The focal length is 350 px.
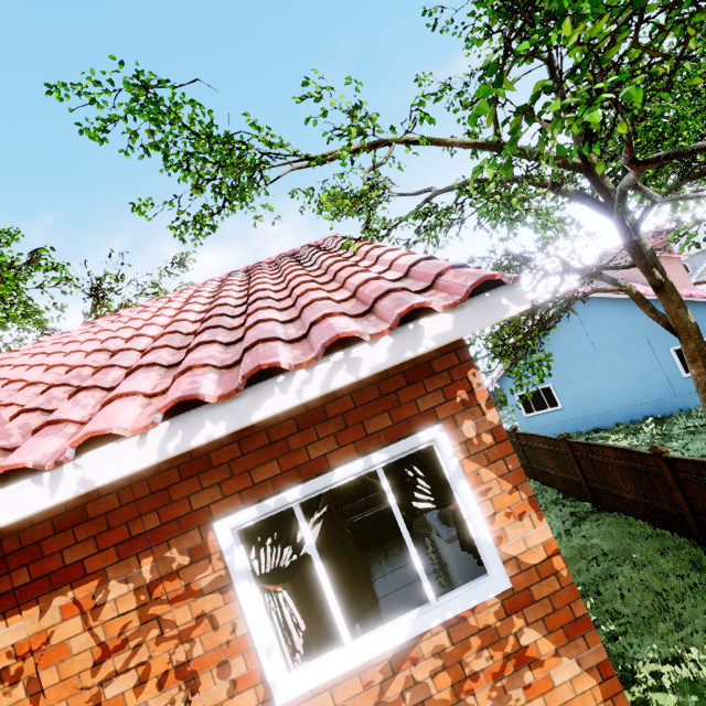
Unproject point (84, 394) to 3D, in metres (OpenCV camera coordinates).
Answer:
(-2.26, 0.35, 2.97)

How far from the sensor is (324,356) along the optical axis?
244 cm

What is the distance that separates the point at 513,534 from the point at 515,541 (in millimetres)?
54

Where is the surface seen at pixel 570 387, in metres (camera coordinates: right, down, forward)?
(11.26, 1.80, 18.25)

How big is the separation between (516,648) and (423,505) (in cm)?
127

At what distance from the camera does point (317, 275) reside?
4.69 meters

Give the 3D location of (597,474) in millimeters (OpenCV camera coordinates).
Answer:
(7446, 3715, 10758)

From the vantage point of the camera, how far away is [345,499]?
292 inches

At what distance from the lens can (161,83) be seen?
650cm

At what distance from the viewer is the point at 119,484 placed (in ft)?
9.17

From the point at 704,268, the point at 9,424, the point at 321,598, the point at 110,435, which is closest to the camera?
the point at 110,435

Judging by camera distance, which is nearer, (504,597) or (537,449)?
(504,597)

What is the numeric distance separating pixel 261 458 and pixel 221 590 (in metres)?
1.03

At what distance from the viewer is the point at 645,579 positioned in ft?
25.5

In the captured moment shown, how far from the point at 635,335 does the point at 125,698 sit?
20377 millimetres

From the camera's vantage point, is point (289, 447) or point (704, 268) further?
point (704, 268)

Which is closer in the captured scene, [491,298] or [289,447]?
[491,298]

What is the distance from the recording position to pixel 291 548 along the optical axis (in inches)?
115

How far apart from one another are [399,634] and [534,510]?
147 centimetres

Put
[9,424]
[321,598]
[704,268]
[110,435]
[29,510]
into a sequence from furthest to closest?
1. [704,268]
2. [321,598]
3. [9,424]
4. [110,435]
5. [29,510]

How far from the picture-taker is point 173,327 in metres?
4.18

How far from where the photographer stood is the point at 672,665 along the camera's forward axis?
19.9ft

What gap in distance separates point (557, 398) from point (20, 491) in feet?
68.8
